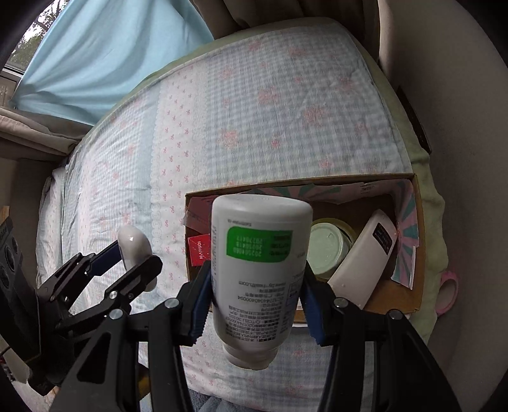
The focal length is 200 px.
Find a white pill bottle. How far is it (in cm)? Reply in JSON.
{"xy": [259, 263], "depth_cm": 7.7}
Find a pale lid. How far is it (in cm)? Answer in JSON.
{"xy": [327, 245], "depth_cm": 22.7}
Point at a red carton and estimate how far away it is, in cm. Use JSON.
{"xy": [199, 249], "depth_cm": 25.4}
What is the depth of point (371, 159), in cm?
27.2
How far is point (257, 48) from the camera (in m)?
0.365
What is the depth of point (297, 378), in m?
0.271
